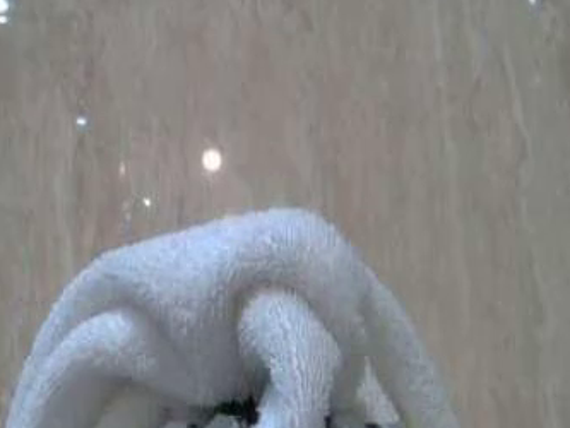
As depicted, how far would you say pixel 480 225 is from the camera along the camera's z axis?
320 mm

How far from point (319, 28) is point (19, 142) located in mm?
192

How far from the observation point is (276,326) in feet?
0.587

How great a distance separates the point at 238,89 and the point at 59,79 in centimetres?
11.4

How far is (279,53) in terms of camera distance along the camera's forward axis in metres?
0.342

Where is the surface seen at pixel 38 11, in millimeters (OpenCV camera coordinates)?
(-160, -99, 350)

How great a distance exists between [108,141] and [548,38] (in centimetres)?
26.9

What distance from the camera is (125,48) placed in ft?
1.127

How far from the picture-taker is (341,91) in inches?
13.24

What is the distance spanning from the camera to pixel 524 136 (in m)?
0.331

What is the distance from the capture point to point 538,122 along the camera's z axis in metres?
0.332

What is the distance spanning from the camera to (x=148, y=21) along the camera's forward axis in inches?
13.67

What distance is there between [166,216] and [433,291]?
155 millimetres

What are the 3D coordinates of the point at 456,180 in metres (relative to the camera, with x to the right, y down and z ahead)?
(0.097, -0.014, 0.325)

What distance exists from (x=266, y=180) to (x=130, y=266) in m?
0.144

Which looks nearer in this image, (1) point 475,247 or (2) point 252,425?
(2) point 252,425

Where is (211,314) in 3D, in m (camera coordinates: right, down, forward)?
(-0.025, 0.025, 0.184)

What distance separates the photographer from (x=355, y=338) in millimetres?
190

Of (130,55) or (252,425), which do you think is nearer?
(252,425)

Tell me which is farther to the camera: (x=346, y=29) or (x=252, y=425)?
(x=346, y=29)

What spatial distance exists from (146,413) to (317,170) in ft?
0.552
